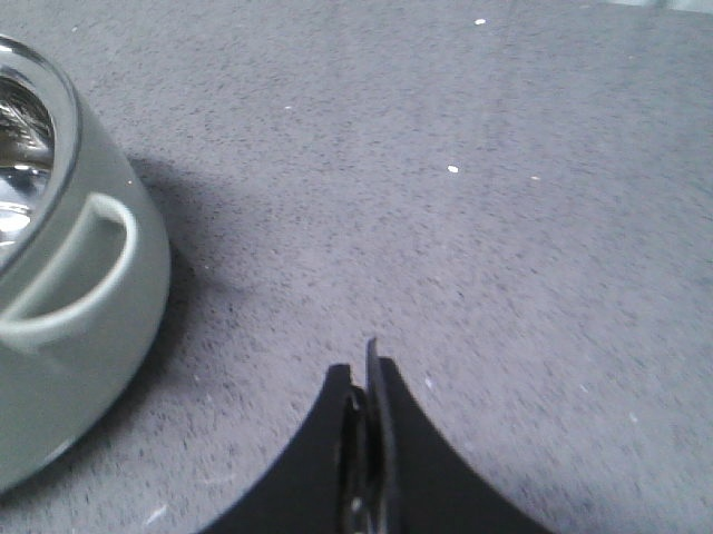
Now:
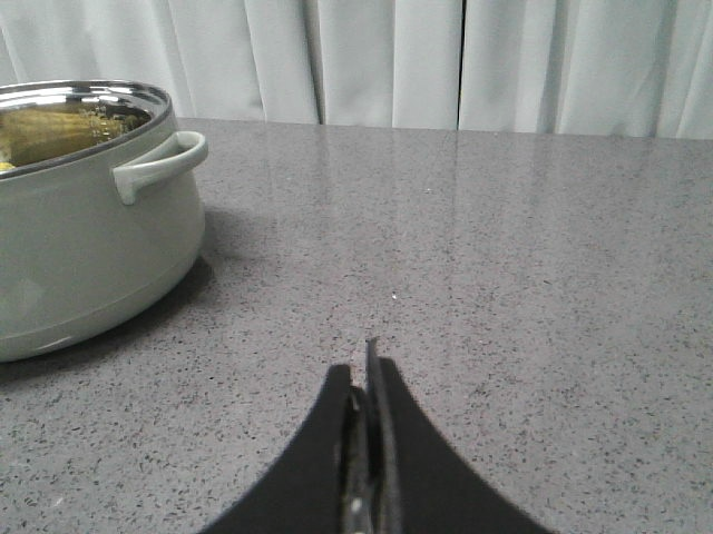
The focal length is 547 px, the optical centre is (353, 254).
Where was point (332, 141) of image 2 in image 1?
[348, 19]
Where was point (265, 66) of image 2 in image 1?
out of view
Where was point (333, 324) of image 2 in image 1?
hidden
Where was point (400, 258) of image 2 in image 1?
[439, 301]
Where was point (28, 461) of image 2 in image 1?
out of view
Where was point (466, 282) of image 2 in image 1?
[529, 359]
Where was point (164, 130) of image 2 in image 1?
[66, 217]
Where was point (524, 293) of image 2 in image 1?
[610, 391]
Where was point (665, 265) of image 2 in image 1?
out of view
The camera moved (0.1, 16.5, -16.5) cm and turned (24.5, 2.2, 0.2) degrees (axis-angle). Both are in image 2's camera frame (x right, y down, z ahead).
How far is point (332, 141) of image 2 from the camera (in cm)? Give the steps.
Match in image 1: (348, 19)
Lens distortion: small
Without the rotation = (348, 19) rotated by (-24.5, -2.2, -0.2) degrees = (328, 266)
Disparity in y = 266 - 141 = 125 px
Pixels from centre = 266 - 254 = 12 px
Depth = (focal length * move down - pixels from centre * move ahead) / disparity = (547 * 16.5 - 12 * (-16.5)) / 125 = (9025.5 - (-198)) / 125 = 9223.5 / 125 = 73.8 cm
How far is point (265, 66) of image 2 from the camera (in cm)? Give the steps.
Match in image 1: out of view, so can't triangulate
Depth by eye ~ 77.3 cm
